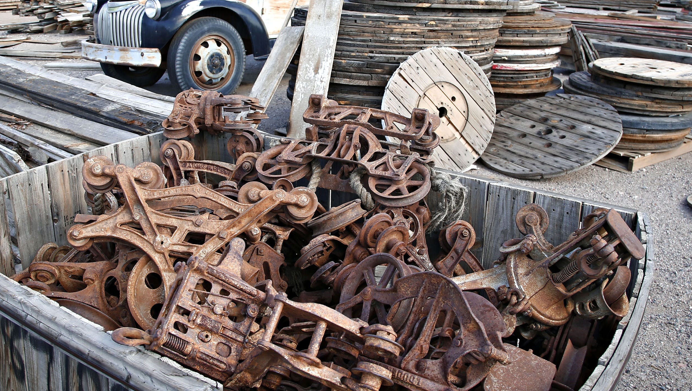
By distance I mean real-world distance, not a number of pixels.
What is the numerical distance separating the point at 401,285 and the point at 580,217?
43.4 inches

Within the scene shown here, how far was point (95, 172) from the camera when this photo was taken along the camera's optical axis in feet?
7.26

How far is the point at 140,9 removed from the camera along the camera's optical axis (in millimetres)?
6454

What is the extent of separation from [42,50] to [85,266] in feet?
29.0

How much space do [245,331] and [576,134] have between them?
4389mm

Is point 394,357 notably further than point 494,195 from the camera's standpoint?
No

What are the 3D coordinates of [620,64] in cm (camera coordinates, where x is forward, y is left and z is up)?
(600, -265, 127)

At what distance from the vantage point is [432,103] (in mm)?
4932

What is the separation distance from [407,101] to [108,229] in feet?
10.2

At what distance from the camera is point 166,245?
6.92 feet

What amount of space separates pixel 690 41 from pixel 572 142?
4914 mm

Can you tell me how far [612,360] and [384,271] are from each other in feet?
2.88

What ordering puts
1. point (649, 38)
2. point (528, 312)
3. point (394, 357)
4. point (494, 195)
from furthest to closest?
point (649, 38) → point (494, 195) → point (528, 312) → point (394, 357)

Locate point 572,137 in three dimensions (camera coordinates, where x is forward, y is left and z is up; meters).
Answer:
(5.39, -1.97, 0.51)

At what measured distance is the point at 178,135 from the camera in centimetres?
319

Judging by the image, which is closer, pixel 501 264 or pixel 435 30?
pixel 501 264

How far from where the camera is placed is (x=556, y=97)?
19.4 ft

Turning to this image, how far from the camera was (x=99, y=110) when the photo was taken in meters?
4.29

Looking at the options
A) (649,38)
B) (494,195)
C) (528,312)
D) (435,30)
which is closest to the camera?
(528,312)

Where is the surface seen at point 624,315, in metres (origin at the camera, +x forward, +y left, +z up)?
(1.95, -0.86, -0.37)

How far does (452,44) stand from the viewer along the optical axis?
205 inches

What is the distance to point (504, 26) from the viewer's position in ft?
19.7

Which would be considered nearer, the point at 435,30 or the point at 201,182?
the point at 201,182
